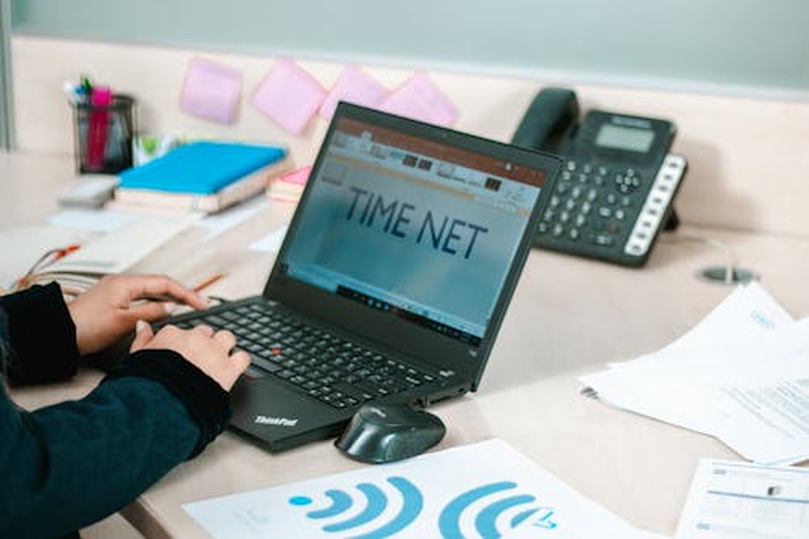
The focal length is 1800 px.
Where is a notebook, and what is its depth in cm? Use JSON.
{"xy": [382, 275], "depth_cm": 161.6}
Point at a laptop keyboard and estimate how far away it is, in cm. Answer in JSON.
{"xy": [313, 356], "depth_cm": 155.6}
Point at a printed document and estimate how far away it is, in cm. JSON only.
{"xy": [419, 502], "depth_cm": 135.2}
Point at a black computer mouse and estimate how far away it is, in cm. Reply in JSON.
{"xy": [389, 432], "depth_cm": 140.2}
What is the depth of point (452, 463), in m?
1.410
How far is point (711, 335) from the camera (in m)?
1.670
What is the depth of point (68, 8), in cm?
229.0
